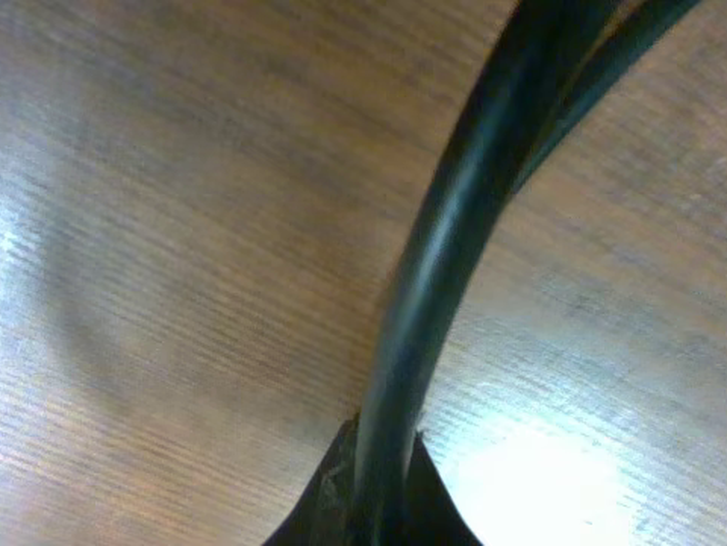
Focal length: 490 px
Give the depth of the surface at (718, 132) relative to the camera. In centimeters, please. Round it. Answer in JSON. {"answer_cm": 8}
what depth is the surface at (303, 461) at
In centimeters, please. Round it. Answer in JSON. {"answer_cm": 10}
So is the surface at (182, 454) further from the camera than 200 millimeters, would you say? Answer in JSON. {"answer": false}
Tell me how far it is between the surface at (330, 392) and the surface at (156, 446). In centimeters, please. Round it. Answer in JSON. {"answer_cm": 4}
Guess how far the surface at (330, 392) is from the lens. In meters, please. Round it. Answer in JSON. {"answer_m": 0.10}
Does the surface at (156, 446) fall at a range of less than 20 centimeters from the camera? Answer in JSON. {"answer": true}
